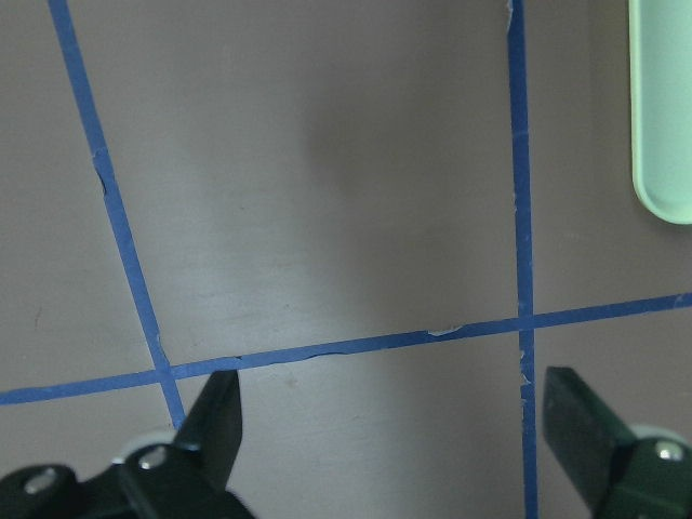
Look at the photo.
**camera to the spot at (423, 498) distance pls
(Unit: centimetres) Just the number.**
37.0

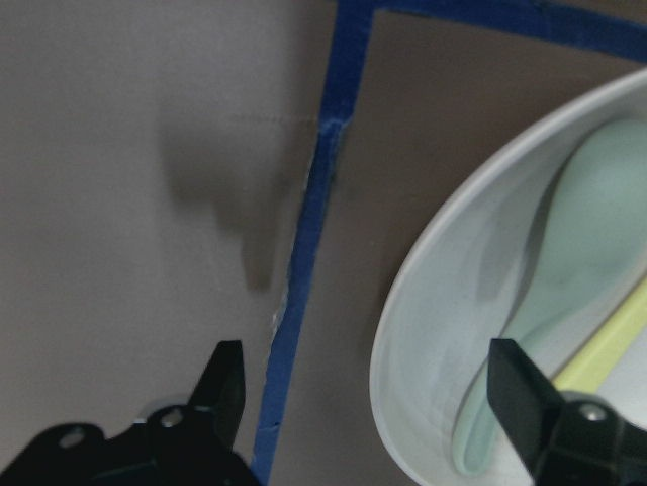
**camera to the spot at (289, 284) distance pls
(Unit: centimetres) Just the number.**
17.1

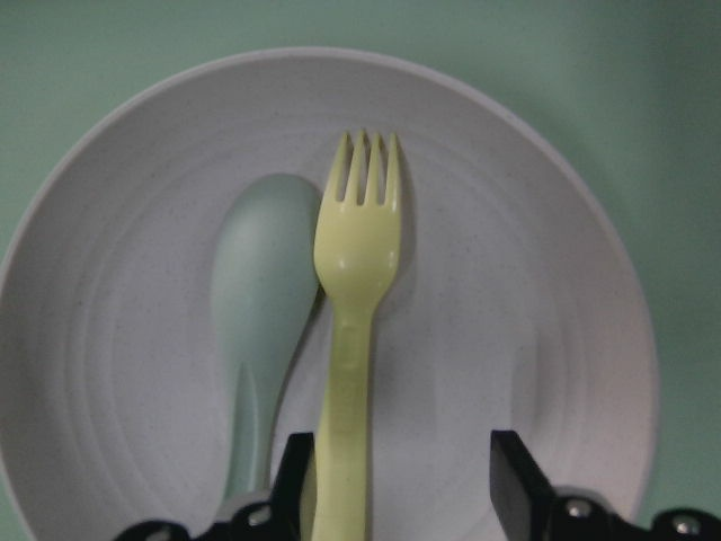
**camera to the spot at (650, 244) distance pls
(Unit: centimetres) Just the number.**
16.6

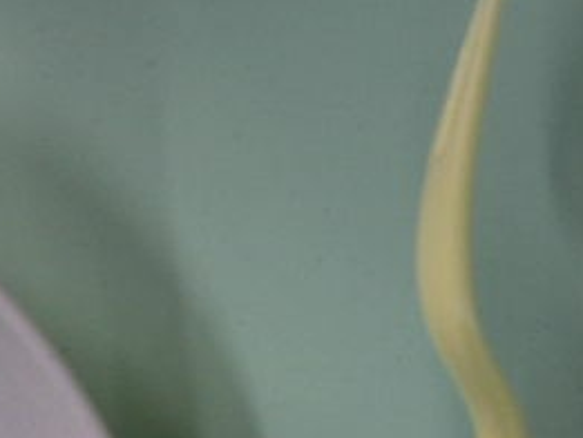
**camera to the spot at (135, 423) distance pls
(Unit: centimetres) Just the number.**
19.6

